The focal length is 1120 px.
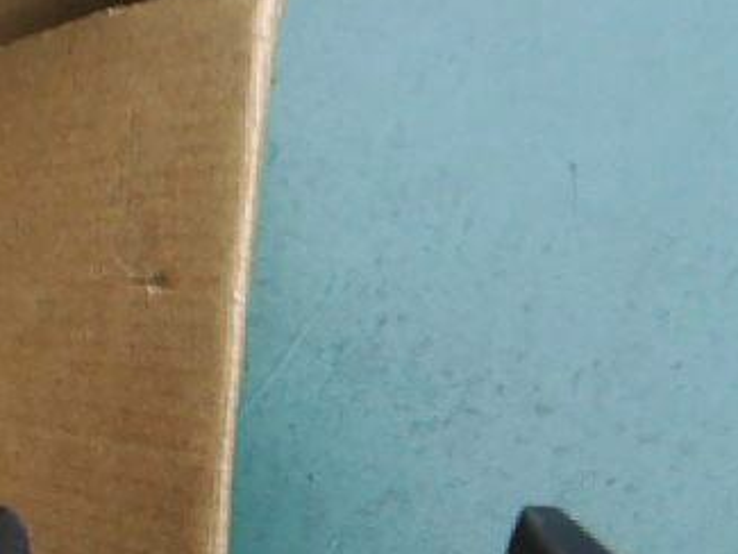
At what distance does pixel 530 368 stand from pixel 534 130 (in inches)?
2.70

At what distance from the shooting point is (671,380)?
0.323 metres

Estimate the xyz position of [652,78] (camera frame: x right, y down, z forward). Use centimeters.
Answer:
(8.1, -5.7, 33.7)

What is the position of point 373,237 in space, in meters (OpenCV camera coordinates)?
(0.001, -0.011, 0.318)

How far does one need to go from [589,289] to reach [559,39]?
7.3 cm

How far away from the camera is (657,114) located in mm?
335

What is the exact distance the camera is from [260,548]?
0.984ft

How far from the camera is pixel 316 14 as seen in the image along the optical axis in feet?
1.067

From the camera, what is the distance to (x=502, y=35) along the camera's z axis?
0.333 m

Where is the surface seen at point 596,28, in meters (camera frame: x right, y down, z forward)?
(0.065, -0.072, 0.337)

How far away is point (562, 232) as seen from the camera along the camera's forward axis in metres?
0.326

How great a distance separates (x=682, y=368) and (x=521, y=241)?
57 millimetres

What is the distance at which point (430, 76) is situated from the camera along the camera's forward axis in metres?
0.328

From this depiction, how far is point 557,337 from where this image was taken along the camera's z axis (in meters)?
0.321

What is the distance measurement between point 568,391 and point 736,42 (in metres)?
0.115

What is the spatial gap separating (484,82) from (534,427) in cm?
9.9

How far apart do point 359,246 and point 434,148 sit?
0.036m

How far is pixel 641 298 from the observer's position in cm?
32.6
